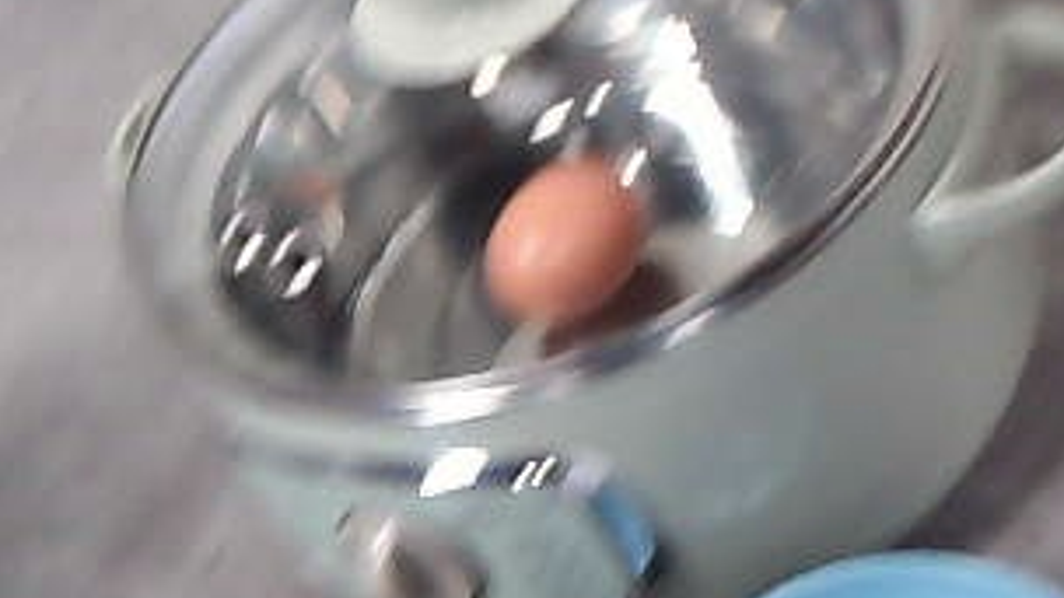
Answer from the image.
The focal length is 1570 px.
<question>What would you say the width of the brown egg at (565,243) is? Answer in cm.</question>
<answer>5.0 centimeters</answer>
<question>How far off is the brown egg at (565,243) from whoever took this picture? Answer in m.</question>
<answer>0.459 meters</answer>
